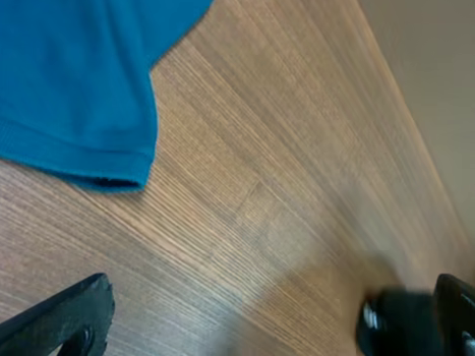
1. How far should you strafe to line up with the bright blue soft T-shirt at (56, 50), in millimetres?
left 120 millimetres
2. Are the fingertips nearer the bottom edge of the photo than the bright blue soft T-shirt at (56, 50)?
yes
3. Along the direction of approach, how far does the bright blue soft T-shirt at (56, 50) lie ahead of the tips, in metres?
0.120 metres
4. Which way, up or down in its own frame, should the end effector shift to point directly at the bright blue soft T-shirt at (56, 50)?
up
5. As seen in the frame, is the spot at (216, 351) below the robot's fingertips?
yes
